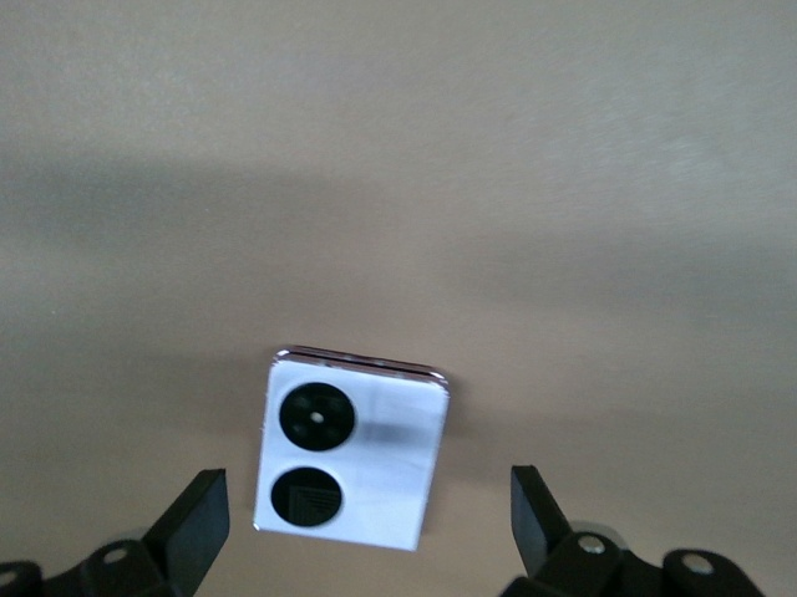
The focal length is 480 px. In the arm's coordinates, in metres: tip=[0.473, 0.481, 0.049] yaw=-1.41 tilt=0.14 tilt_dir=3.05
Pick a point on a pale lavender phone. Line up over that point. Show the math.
Pale lavender phone: pixel (351, 462)
Going straight down, the gripper lands at: (377, 423)
Error right in the image ~ -0.011 m
Error up in the image ~ -0.018 m
Image right, in the arm's axes = (cos(yaw), sin(yaw)) = (cos(-1.41), sin(-1.41)) = (0.160, -0.987)
Image up, in the arm's axes = (-sin(yaw), cos(yaw)) = (0.987, 0.160)
Move = error right * image right + error up * image up = -0.011 * (0.160, -0.987) + (-0.018) * (0.987, 0.160) = (-0.020, 0.008) m
New position = tip + move = (0.473, 0.481) + (-0.020, 0.008) = (0.453, 0.489) m
Length of the move = sqrt((-0.020)**2 + 0.008**2) = 0.022 m
Already lined up (within 0.02 m)? 0.022 >= 0.02, so no
